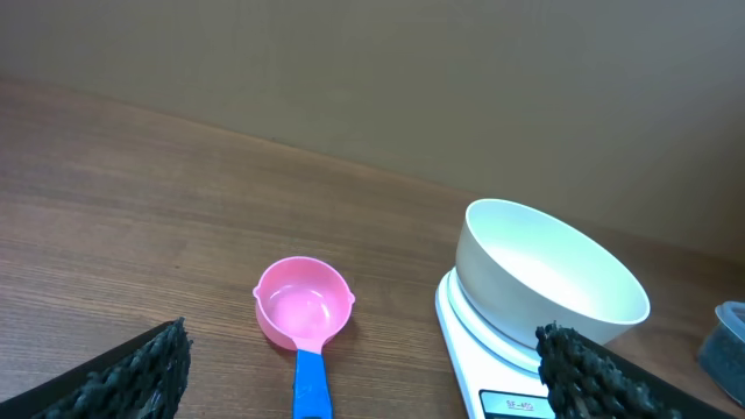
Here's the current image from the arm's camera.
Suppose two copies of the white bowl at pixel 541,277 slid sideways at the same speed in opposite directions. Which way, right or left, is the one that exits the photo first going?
Right
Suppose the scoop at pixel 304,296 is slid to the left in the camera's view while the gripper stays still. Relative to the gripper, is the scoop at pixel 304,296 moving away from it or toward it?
Away from it
